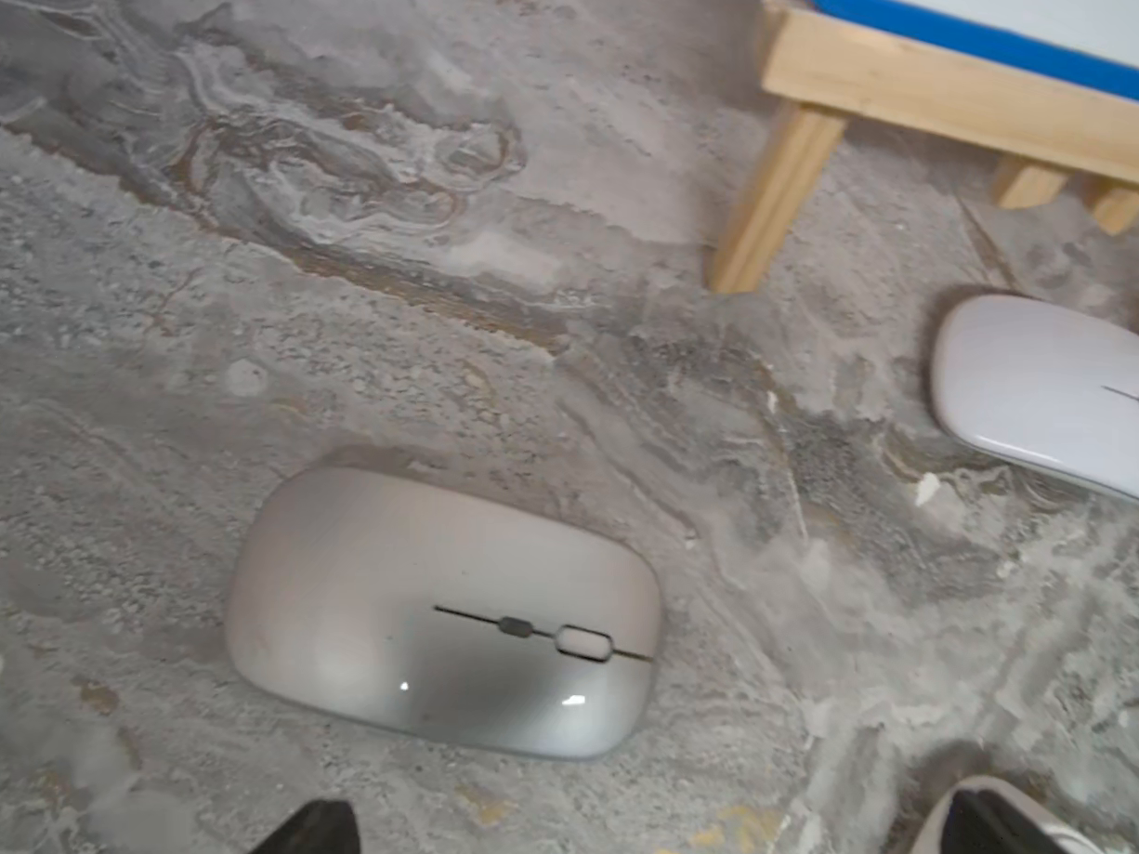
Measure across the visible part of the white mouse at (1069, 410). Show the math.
Physical span ≈ 5.5 cm
Edges: (1048, 473), (1100, 319)
Span in pixels = sqrt((1100 - 1048)^2 + (473 - 319)^2) = 163 px
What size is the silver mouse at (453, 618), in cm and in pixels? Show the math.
Physical span ≈ 10.5 cm
Edges: (239, 562), (653, 671)
Span in pixels = sqrt((653 - 239)^2 + (671 - 562)^2) = 428 px
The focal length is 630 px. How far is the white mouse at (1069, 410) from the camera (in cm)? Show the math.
Distance = focal length * physical span / span in pixels = 630 * 5.5 / 163 = 21.3 cm
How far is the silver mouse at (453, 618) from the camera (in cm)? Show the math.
Distance = focal length * physical span / span in pixels = 630 * 10.5 / 428 = 15.5 cm
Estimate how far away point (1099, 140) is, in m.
0.146
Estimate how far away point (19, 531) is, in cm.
15.3
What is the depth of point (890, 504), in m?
0.208
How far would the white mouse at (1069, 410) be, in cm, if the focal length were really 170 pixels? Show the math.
Distance = focal length * physical span / span in pixels = 170 * 5.5 / 163 = 5.7 cm
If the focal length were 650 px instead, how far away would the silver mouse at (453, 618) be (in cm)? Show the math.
Distance = focal length * physical span / span in pixels = 650 * 10.5 / 428 = 15.9 cm
